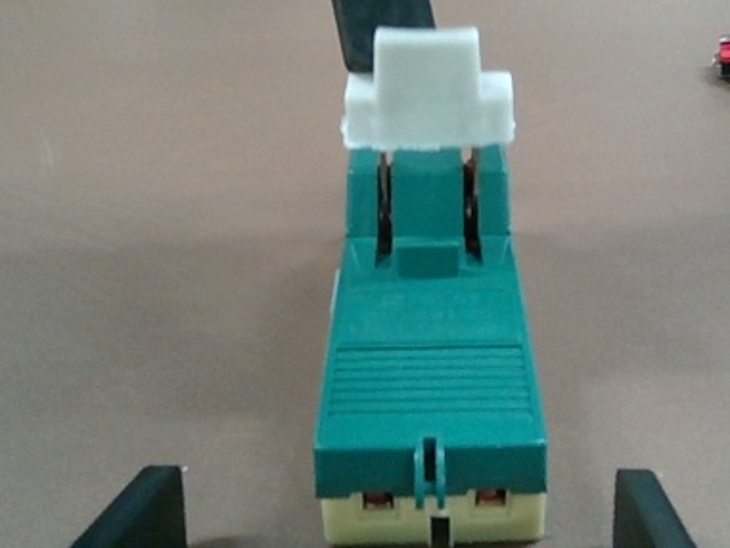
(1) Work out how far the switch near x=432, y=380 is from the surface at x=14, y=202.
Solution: 201 millimetres
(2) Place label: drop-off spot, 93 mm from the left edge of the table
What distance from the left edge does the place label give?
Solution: 93 mm
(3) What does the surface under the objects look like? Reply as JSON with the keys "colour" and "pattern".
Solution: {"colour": "brown", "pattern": "plain"}
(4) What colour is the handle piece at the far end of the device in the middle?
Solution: The handle piece is white.
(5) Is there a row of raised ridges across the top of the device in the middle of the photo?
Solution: Yes, a row of ridges runs across its top.
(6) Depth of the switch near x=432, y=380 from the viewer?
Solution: 148 millimetres
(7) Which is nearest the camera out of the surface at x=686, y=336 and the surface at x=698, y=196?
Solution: the surface at x=686, y=336
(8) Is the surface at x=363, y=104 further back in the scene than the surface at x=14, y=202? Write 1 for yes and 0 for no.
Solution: 0
